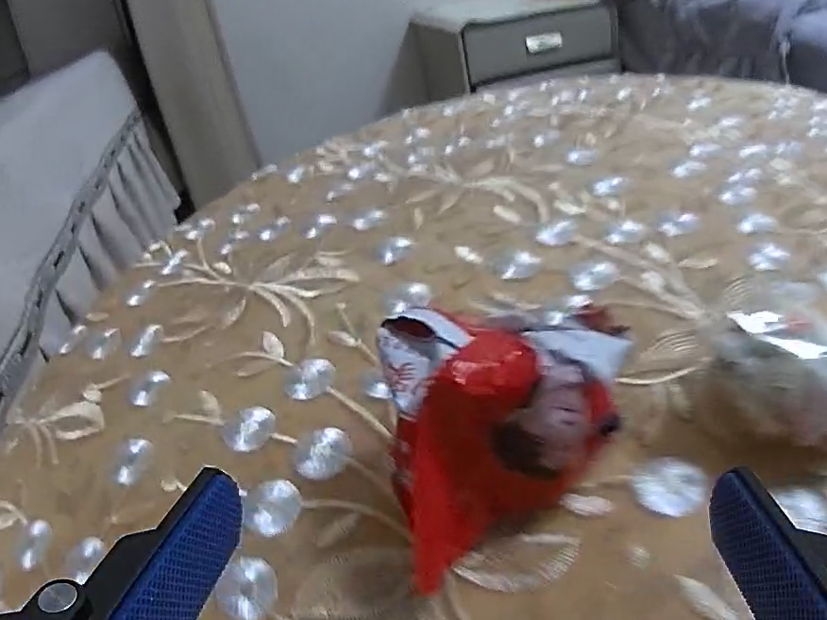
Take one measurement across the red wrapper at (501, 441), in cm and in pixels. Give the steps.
Real size ≈ 6.7 cm
Endpoints: (391, 454), (616, 429)
Size in pixels = √((616 - 391)² + (454 - 429)²) = 226 px
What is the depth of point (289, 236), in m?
0.352
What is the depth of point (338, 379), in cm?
24.7
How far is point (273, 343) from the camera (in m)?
0.272
